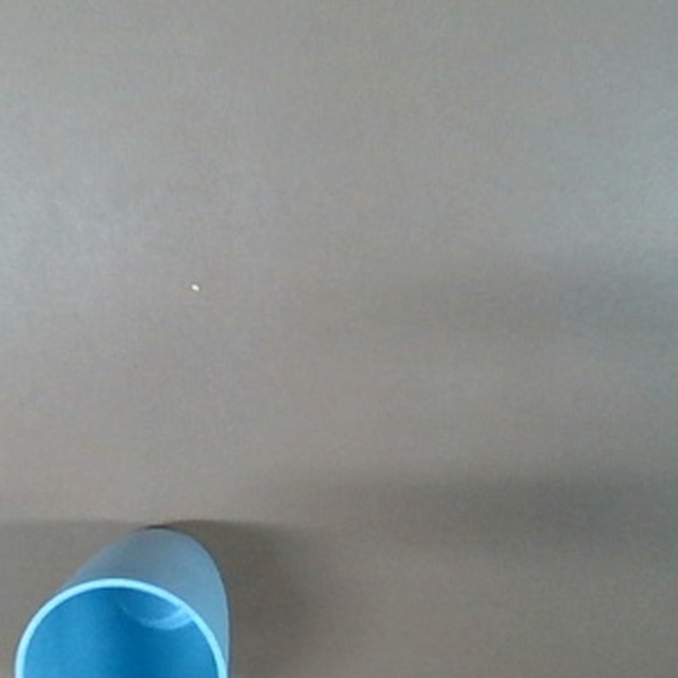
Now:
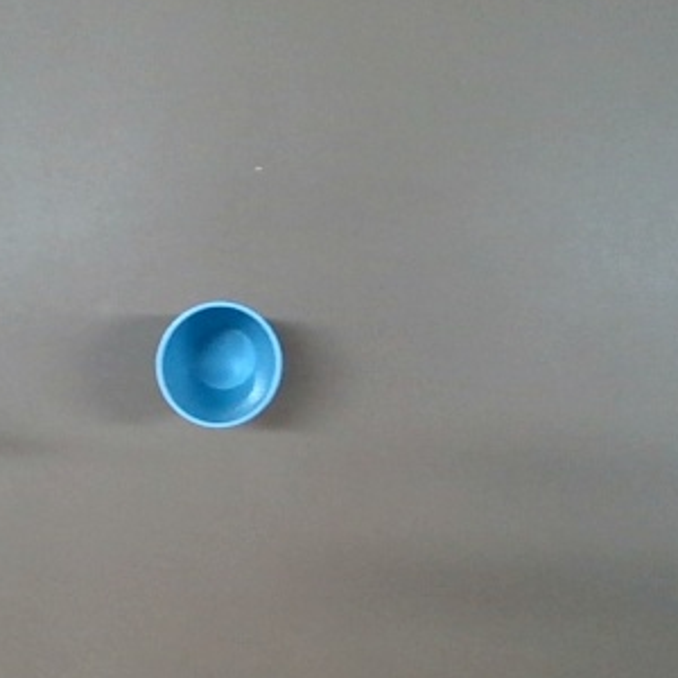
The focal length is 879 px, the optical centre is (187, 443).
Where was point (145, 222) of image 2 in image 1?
[26, 377]
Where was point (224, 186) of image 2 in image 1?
[144, 313]
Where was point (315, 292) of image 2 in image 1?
[301, 470]
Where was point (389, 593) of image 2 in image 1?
out of view
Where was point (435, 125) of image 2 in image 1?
[482, 191]
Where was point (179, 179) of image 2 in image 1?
[72, 307]
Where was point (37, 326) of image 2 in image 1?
out of view
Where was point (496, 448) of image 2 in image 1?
out of view
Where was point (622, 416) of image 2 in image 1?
out of view
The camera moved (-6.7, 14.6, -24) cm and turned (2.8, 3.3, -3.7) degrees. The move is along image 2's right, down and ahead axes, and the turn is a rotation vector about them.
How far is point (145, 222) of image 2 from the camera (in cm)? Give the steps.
Same point in image 1: (26, 377)
Lens distortion: small
Without the rotation = (26, 377) rotated by (-2.8, -3.3, 3.7) degrees = (-23, 408)
Disparity in y = 408 − 222 = 186 px
Pixels from centre = 408 − 443 = -35 px
Depth = (focal length × move down − pixels from centre × move ahead) / disparity = (879 × 14.6 − (-35) × (-24)) / 186 = (12833.4 − 840) / 186 = 11993.4 / 186 = 64.5 cm
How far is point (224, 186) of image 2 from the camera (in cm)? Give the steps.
Same point in image 1: (144, 313)
Lens distortion: small
Without the rotation = (144, 313) rotated by (-2.8, -3.3, 3.7) degrees = (101, 352)
Disparity in y = 352 − 186 = 166 px
Pixels from centre = 352 − 443 = -91 px
Depth = (focal length × move down − pixels from centre × move ahead) / disparity = (879 × 14.6 − (-91) × (-24)) / 166 = (12833.4 − 2184) / 166 = 10649.4 / 166 = 64.2 cm
